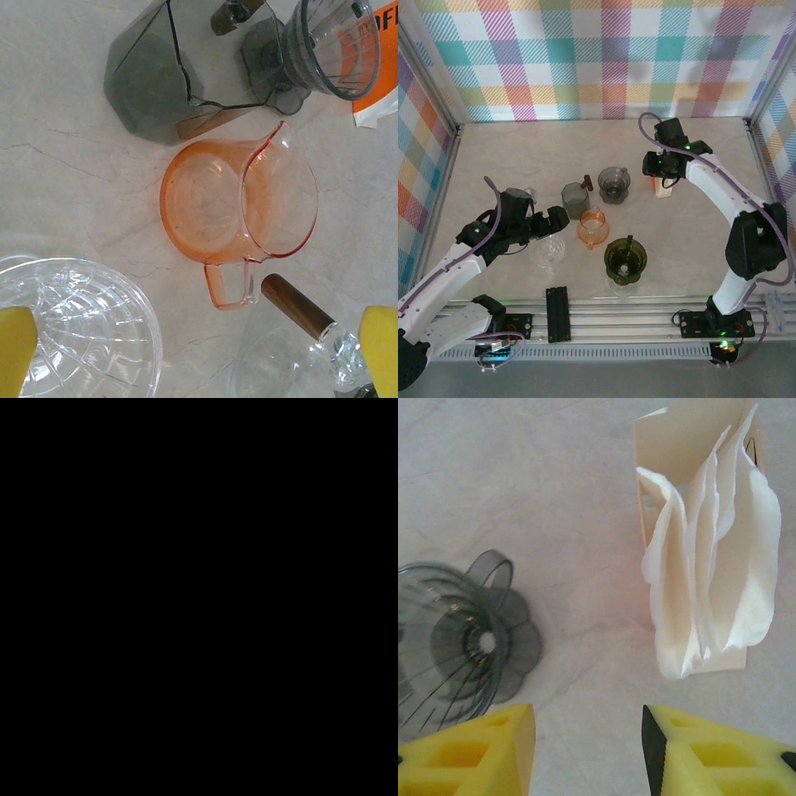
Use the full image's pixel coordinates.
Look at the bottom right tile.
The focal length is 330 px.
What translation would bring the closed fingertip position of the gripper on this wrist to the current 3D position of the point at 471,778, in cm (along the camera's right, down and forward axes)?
(-1.9, -0.4, -3.7)

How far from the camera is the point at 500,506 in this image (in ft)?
0.887

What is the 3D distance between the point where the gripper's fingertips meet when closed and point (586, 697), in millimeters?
159

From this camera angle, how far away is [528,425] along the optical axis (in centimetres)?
27.1

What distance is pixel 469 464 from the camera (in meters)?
0.278

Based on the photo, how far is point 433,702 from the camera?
0.207m

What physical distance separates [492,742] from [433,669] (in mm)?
185

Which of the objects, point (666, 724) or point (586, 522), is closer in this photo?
point (666, 724)

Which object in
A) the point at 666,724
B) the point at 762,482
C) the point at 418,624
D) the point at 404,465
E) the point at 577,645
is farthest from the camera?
the point at 404,465

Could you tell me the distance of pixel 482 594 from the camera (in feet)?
0.598

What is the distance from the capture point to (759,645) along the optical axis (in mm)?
228

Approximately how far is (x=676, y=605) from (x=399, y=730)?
0.174 metres

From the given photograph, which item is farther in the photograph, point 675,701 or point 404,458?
point 404,458

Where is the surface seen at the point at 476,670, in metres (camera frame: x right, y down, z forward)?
(-0.091, 0.056, 0.243)

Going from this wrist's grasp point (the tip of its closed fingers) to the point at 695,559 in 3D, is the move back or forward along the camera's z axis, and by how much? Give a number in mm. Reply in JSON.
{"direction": "forward", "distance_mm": 55}

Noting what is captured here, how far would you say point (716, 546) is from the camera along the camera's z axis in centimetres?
13.9

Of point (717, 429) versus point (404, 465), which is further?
point (404, 465)

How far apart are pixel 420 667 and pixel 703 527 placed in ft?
0.661

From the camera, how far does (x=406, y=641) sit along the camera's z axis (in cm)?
21.5

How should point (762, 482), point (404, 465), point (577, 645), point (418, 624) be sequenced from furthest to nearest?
1. point (404, 465)
2. point (577, 645)
3. point (418, 624)
4. point (762, 482)

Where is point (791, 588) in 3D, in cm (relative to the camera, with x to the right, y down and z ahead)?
(13.3, -0.5, 22.7)

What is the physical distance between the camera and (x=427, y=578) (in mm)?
193

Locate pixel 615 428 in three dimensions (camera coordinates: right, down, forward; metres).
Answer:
(0.014, -0.134, 0.258)

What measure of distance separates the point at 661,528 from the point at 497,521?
6.89 inches

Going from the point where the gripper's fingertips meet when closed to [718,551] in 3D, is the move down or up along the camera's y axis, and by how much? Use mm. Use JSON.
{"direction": "up", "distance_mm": 55}

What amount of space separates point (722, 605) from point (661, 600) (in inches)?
1.18

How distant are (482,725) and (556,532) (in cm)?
20.2
